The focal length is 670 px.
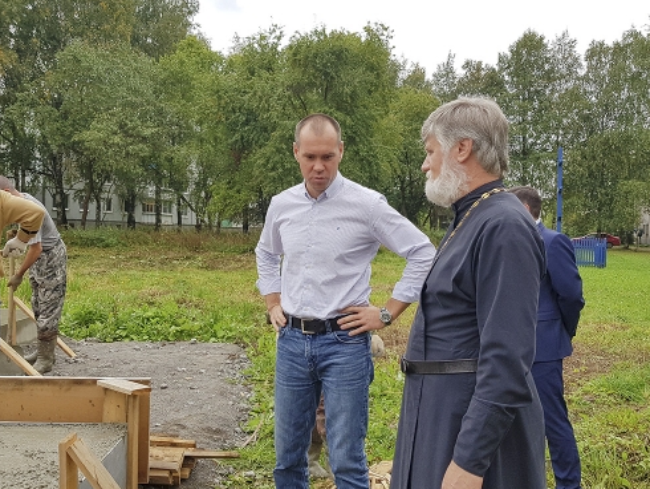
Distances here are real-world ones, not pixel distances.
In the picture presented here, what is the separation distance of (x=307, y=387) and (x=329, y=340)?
0.28 meters

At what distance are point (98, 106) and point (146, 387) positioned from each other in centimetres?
2723

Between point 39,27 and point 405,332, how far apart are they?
3024 centimetres

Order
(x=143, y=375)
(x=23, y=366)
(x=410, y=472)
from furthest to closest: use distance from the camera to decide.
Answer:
1. (x=143, y=375)
2. (x=23, y=366)
3. (x=410, y=472)

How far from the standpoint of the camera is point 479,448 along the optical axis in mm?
1939

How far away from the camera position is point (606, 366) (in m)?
8.92

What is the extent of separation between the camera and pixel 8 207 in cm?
496

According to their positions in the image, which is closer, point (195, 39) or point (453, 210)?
point (453, 210)

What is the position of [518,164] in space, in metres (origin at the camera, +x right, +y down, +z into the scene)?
(12.54, -5.21, 43.60)

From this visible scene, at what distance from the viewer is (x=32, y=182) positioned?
1423 inches

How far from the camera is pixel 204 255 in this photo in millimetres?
26828

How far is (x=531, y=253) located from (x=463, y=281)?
0.22 meters

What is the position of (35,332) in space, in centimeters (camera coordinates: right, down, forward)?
(-380, 116, 885)

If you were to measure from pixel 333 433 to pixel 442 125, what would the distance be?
168 cm

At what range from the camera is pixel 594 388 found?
752 cm

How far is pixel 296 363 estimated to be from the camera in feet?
10.8

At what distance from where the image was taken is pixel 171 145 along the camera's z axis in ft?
101

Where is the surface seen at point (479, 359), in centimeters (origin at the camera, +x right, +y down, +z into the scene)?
(46, 34, 200)

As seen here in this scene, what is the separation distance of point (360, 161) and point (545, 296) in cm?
2288

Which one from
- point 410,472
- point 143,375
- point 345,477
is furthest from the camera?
point 143,375

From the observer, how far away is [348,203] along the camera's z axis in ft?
11.1

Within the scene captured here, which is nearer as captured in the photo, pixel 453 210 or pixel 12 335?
pixel 453 210

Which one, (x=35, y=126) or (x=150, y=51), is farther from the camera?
(x=150, y=51)
